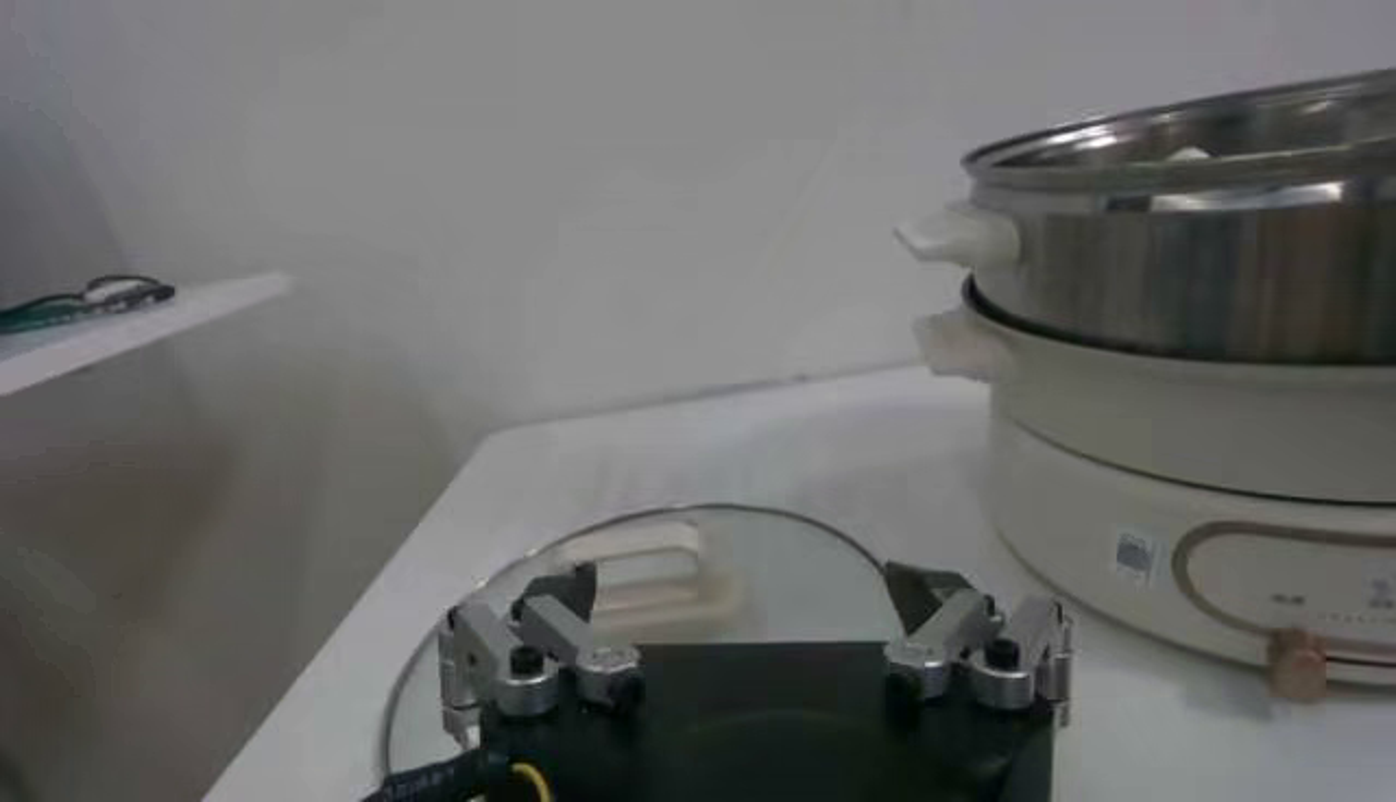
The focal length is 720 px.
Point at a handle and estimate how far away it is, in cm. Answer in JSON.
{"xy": [967, 238], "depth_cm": 33.6}
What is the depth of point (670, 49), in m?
0.64
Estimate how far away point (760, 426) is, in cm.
65.3
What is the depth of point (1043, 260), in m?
0.31
